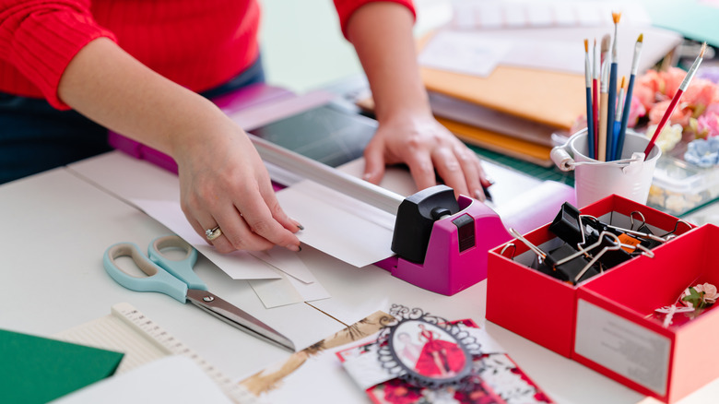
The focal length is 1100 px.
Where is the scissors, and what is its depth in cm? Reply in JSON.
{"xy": [182, 283], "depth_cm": 100.7}
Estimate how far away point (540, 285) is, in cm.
90.7
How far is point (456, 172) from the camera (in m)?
1.144
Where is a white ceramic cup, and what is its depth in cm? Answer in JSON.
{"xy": [610, 172], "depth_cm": 103.0}
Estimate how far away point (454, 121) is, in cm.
139.1
